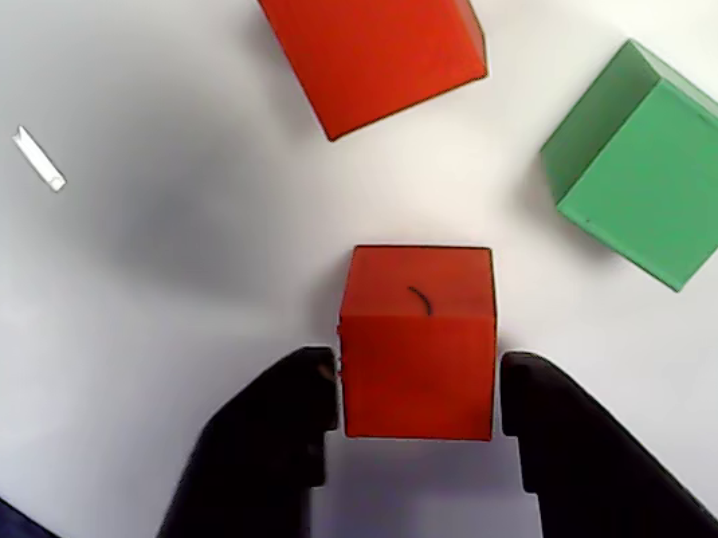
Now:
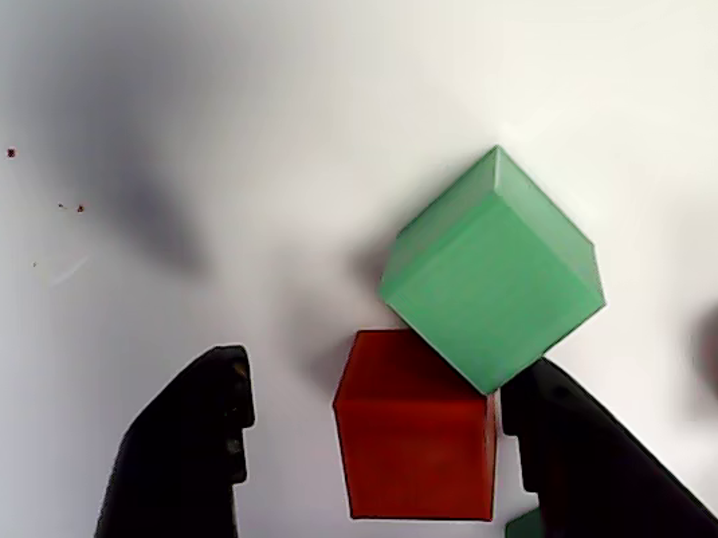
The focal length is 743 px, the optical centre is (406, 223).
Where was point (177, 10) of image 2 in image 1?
out of view
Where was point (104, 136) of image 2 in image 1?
out of view
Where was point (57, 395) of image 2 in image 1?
[10, 196]
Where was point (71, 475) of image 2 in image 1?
[54, 308]
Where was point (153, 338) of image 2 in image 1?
[78, 47]
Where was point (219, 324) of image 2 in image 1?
out of view
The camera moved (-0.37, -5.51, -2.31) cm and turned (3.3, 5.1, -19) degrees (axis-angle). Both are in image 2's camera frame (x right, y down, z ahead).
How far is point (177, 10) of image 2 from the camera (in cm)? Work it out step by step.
Match in image 1: out of view, so can't triangulate
Estimated depth: about 9.5 cm
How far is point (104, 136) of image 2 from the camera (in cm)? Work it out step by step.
Match in image 1: out of view, so can't triangulate
Estimated depth: about 10.4 cm
